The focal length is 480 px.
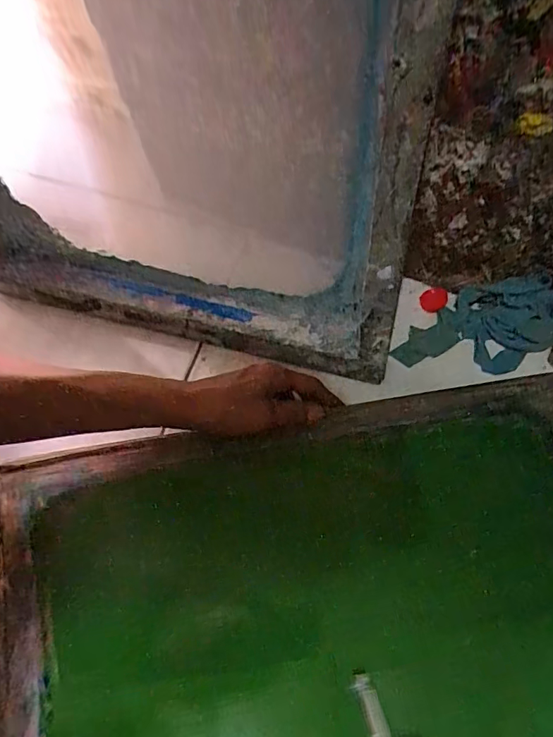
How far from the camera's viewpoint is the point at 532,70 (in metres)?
0.376

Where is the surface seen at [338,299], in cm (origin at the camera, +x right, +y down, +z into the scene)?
(6.6, -6.0, 51.5)

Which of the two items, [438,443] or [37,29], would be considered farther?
[37,29]

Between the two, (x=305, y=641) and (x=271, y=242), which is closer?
(x=305, y=641)

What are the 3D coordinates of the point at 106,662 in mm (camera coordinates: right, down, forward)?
(-148, 257, 384)

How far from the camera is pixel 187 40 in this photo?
1.662 ft

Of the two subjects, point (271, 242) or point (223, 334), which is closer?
point (223, 334)

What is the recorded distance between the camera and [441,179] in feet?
1.563

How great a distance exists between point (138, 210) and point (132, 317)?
18.3 centimetres

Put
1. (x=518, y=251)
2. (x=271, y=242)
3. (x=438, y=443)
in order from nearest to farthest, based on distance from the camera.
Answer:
(x=438, y=443) < (x=518, y=251) < (x=271, y=242)

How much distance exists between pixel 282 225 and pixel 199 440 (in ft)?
0.949

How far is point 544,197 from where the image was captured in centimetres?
44.6

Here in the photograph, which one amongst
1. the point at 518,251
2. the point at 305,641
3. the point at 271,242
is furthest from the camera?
the point at 271,242

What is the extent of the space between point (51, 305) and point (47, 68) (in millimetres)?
298

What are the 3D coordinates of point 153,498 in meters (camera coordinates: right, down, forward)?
(-0.117, 0.131, 0.458)

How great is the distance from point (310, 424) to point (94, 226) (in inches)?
16.46

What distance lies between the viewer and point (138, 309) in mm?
572

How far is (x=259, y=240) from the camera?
64.8cm

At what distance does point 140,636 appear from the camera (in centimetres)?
40.0

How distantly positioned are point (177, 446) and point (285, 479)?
10.7cm

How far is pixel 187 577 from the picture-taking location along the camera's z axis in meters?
0.430

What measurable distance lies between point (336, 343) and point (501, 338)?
195mm

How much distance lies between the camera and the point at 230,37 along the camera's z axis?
480 millimetres
